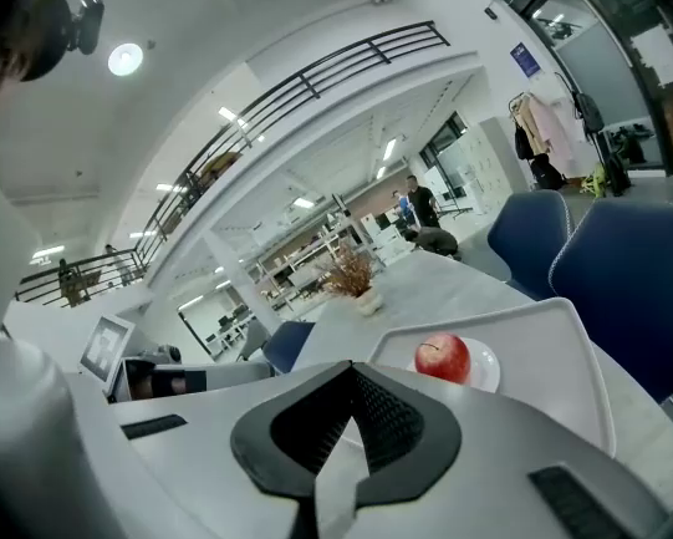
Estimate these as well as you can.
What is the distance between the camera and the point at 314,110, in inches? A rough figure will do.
82in.
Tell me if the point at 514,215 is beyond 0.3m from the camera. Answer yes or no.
Yes.
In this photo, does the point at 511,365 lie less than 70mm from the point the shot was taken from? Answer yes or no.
No.
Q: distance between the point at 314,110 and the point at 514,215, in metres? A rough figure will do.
2.67m.
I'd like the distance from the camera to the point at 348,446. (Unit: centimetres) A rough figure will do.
24cm.
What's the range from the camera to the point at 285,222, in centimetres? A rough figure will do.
287cm.
